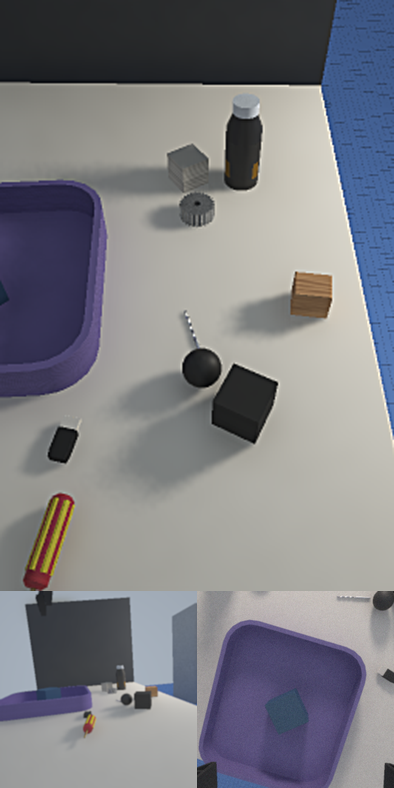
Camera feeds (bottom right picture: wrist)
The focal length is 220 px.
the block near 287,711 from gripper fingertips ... 23.9cm.
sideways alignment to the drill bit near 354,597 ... 9.9cm right.
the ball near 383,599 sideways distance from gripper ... 13.9cm right.
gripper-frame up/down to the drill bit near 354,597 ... 18.5cm up.
